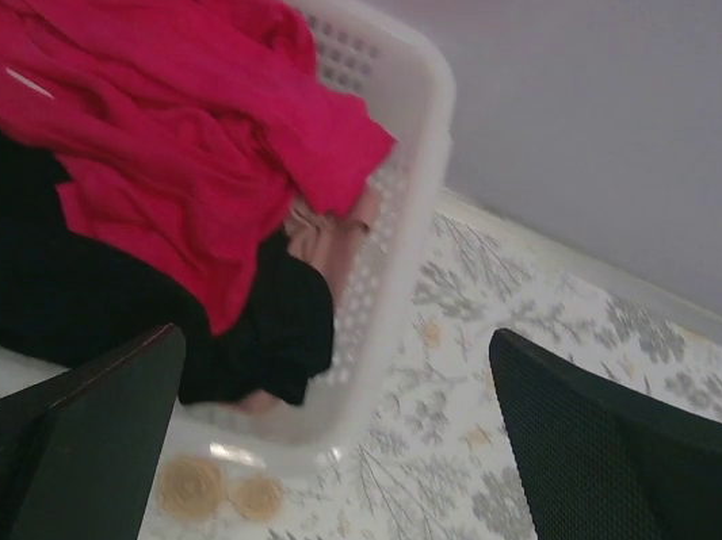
- the point at (x=167, y=321) depth (from camera) (millimeters): 228
- nearer of the point at (x=714, y=179) and the point at (x=702, y=494): point at (x=702, y=494)
- camera range to the point at (x=709, y=182) (millimeters): 359
- measured depth of the point at (x=551, y=439) (millimeters): 107
